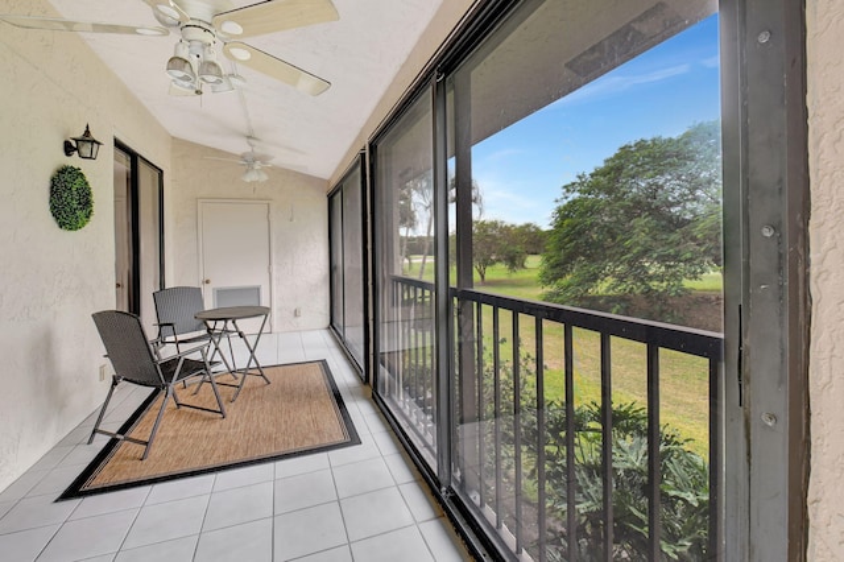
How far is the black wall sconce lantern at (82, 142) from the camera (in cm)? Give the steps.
Edge pixels: (65, 155), (92, 135)
True span ≈ 22.9 cm
Span in pixels = √((92 - 65)² + (155 - 135)²) = 34 px
Focal length ≈ 390 px
Distance = focal length × true span / span in pixels = 390 × 22.9 / 34 = 262.7 cm
